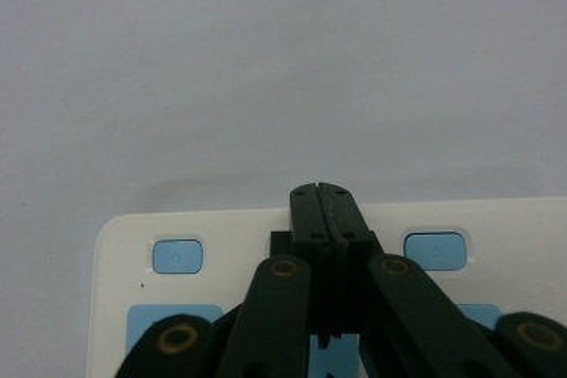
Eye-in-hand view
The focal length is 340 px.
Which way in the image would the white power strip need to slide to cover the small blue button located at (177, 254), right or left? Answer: Left.
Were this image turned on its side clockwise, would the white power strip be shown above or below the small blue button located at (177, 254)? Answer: Below.
